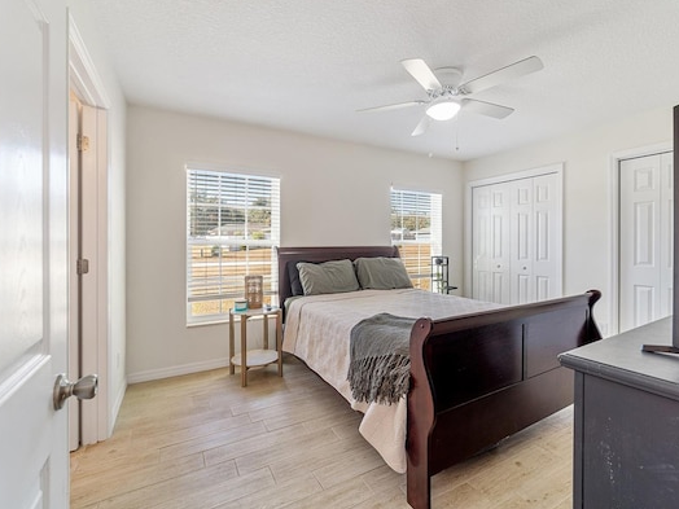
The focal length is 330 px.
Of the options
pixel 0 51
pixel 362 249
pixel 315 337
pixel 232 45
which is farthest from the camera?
pixel 362 249

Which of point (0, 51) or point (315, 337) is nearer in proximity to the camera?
point (0, 51)

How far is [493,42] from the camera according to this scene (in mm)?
2021

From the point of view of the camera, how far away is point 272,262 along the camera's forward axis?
3.75 m

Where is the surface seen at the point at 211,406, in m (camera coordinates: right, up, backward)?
(-0.97, -1.17, -2.65)

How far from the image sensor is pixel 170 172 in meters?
3.22

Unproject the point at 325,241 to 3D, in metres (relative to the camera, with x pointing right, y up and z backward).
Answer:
(-0.15, 0.16, -3.98)

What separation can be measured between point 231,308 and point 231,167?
1454 mm

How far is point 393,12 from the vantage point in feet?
5.88

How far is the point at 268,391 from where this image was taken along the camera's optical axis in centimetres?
287

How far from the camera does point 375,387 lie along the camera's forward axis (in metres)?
1.85

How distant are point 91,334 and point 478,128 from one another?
3858 millimetres

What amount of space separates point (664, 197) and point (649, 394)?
344 centimetres

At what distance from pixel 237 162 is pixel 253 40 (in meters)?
1.57

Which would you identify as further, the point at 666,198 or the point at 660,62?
the point at 666,198

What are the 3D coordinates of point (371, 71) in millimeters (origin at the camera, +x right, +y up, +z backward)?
(237, 1330, -2397)

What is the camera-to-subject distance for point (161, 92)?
2826 mm

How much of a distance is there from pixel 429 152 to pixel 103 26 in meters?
3.65

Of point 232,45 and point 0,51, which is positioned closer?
point 0,51

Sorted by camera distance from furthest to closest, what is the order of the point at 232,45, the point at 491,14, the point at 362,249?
the point at 362,249 → the point at 232,45 → the point at 491,14

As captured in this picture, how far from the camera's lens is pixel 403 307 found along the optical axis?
112 inches

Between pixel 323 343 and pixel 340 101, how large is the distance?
2073 millimetres

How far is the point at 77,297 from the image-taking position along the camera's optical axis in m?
2.15
